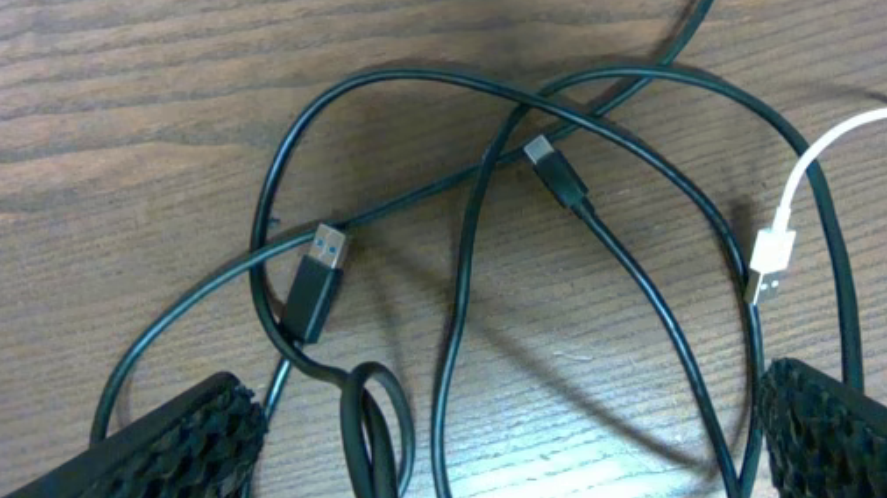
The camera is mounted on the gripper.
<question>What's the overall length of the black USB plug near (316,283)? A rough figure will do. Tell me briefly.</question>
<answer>Probably 0.04 m.</answer>
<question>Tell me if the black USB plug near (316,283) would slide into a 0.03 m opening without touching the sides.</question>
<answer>Yes.</answer>
